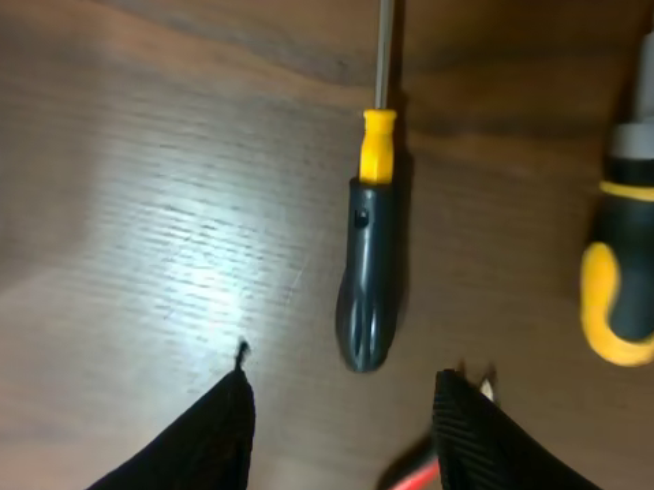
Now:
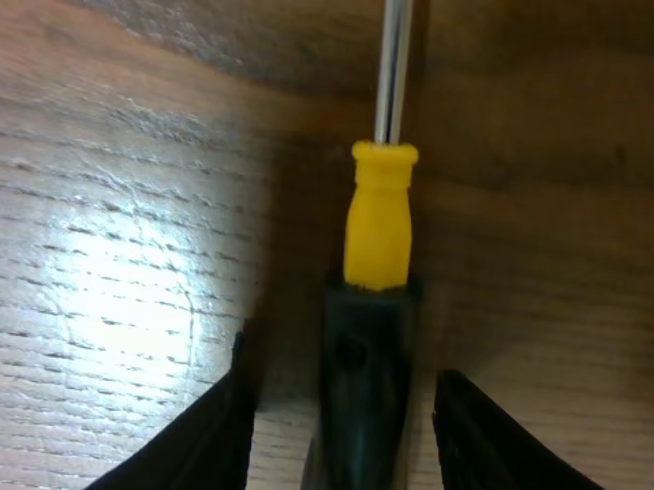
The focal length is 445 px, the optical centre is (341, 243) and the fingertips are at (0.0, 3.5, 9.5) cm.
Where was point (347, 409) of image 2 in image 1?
[359, 248]
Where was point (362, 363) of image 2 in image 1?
[367, 222]
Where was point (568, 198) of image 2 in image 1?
[488, 142]
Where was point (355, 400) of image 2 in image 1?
[363, 243]
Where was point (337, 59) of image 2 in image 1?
[359, 68]
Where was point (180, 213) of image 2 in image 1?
[277, 149]
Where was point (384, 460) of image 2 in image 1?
[383, 282]
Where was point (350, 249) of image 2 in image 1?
[362, 164]
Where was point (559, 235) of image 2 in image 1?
[484, 163]
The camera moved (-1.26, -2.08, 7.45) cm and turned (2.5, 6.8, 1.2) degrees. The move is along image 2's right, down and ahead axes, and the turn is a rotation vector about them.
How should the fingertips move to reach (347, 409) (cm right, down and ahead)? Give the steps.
Match in image 1: (359, 248)
Lens distortion: small
Corrected for the turn = (359, 248) rotated by (-2.5, -6.8, -1.2) degrees = (306, 268)
Disparity in y = 268 - 409 = -141 px
Pixels from centre = 268 - 243 = 25 px
Depth = (focal length × move down - pixels from centre × move ahead) / disparity = (445 × (-2.08) - 25 × 7.45) / (-141) = (-925.6 - 186.25) / (-141) = -1111.85 / (-141) = 7.9 cm
Right of the camera = (x - centre x) × depth / focal length = (347 - 341) × 7.9 / 445 = 0.1 cm
Down from the camera = (y - centre y) × depth / focal length = (409 - 243) × 7.9 / 445 = 2.9 cm
From the fingertips = (right, down, depth) - fingertips = (0.1, 2.9, 7.9) - (0.0, 3.5, 9.5) = (0.1, -0.6, -1.6) cm
Between the fingers? maybe
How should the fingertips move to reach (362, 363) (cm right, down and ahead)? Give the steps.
Match in image 1: (367, 222)
Lens distortion: small
Corrected for the turn = (367, 222) rotated by (-2.5, -6.8, -1.2) degrees = (314, 241)
Disparity in y = 241 - 363 = -122 px
Pixels from centre = 241 - 243 = -2 px
Depth = (focal length × move down - pixels from centre × move ahead) / disparity = (445 × (-2.08) - (-2) × 7.45) / (-122) = (-925.6 - (-14.9)) / (-122) = -910.7 / (-122) = 7.5 cm
Right of the camera = (x - centre x) × depth / focal length = (362 - 341) × 7.5 / 445 = 0.4 cm
Down from the camera = (y - centre y) × depth / focal length = (363 - 243) × 7.5 / 445 = 2.0 cm
From the fingertips = (right, down, depth) - fingertips = (0.4, 2.0, 7.5) - (0.0, 3.5, 9.5) = (0.4, -1.5, -2.0) cm
Between the fingers? no
